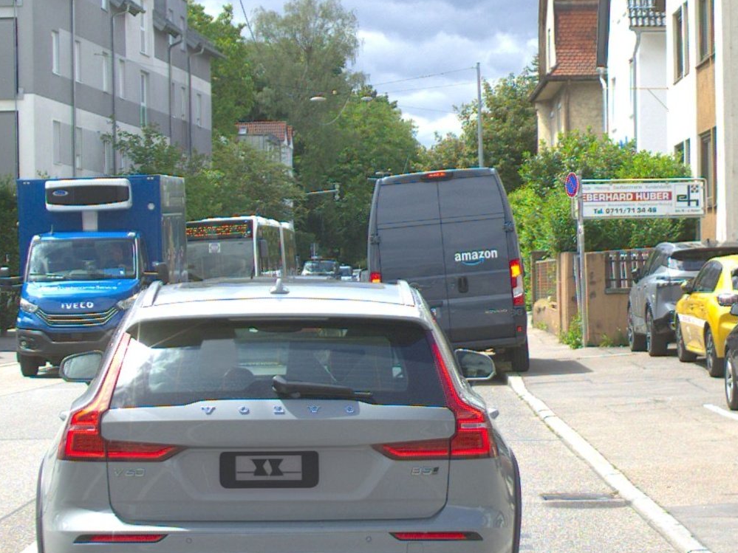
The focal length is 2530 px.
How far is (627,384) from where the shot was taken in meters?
30.9

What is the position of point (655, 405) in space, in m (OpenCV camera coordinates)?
(3.04, 1.36, 26.83)

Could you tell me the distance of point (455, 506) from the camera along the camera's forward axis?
29.3 ft

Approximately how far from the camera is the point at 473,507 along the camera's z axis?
8.97 m

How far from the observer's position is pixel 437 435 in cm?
892

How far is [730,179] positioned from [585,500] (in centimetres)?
3090

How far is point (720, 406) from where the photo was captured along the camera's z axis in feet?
86.0

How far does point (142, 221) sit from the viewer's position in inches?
1629

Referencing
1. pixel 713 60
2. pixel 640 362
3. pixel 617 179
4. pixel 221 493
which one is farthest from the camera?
pixel 713 60

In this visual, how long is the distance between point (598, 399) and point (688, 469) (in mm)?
9315

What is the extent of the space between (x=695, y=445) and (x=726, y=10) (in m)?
30.8

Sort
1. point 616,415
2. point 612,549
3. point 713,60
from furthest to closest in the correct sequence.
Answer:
point 713,60
point 616,415
point 612,549

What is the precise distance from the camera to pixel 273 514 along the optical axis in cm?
888

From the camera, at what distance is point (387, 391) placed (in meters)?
10.6

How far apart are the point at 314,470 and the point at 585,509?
748 centimetres

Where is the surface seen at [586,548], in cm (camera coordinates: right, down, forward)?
(120, 149, 1392)

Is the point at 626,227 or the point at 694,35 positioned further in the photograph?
the point at 694,35

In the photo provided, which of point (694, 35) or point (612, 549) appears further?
point (694, 35)

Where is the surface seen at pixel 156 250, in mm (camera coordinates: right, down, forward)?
(-3445, -413, 41104)

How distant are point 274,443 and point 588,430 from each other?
1461 cm

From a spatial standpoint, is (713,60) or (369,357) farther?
(713,60)

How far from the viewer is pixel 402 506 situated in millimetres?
8904

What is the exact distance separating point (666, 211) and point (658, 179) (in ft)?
12.9
